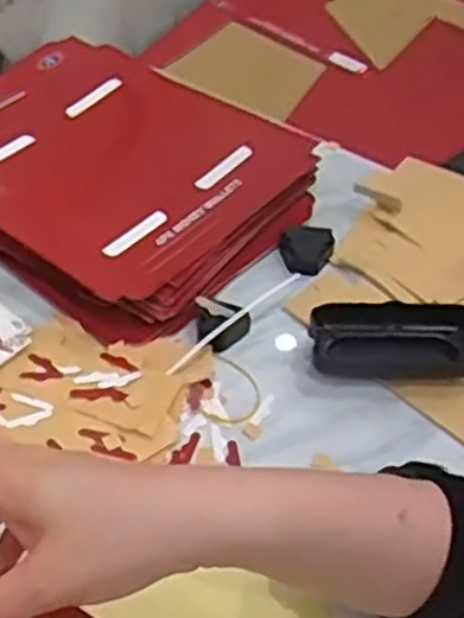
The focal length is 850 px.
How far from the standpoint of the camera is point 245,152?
671 mm

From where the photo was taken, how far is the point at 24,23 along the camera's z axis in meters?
0.754

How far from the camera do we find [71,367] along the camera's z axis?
1.822 feet

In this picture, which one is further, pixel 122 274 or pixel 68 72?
pixel 68 72

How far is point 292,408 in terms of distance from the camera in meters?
0.552

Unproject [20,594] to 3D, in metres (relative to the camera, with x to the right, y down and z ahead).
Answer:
(-0.081, 0.109, 0.311)

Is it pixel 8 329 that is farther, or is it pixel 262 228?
pixel 262 228

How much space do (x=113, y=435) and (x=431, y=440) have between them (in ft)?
0.656

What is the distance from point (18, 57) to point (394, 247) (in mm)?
365

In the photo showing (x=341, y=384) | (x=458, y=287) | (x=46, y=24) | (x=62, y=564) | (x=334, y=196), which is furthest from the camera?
(x=46, y=24)

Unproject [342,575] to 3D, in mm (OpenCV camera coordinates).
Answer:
(48, 114, 356)

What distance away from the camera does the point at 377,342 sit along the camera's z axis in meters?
0.577

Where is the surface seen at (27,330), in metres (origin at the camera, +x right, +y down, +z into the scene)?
(-0.138, 0.015, 0.572)

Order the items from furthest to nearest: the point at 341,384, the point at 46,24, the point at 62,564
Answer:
the point at 46,24, the point at 341,384, the point at 62,564

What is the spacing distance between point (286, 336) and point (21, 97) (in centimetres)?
30.5

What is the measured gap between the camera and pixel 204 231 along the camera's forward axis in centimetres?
60.7

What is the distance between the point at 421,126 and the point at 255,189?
42.3 centimetres

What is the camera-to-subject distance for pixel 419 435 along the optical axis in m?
0.541

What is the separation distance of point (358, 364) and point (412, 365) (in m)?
0.035

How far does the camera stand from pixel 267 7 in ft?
3.314

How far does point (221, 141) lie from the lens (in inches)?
26.97

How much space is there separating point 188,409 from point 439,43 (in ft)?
1.817

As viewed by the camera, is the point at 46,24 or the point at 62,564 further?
the point at 46,24
